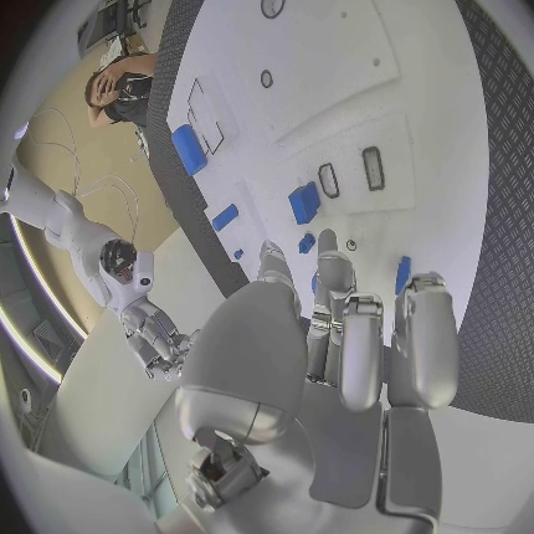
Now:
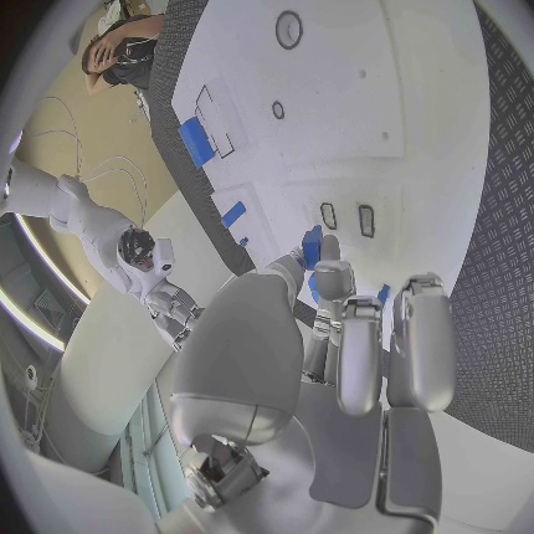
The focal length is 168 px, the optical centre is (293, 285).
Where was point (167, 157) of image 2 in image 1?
[162, 183]
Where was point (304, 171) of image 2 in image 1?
[297, 138]
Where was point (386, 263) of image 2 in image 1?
[402, 222]
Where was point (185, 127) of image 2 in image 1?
[178, 133]
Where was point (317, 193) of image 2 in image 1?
[313, 155]
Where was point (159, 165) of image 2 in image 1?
[158, 203]
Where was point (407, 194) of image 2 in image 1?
[412, 120]
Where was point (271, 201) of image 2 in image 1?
[264, 193]
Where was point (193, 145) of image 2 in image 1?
[184, 149]
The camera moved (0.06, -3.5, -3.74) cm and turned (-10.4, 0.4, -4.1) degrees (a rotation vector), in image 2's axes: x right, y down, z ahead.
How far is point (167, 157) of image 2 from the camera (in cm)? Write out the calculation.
Match in image 1: (162, 183)
Lens distortion: too large to triangulate
Depth ~ 38.7 cm
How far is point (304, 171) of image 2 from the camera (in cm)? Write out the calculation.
Match in image 1: (297, 138)
Lens distortion: too large to triangulate
Depth ~ 13.7 cm
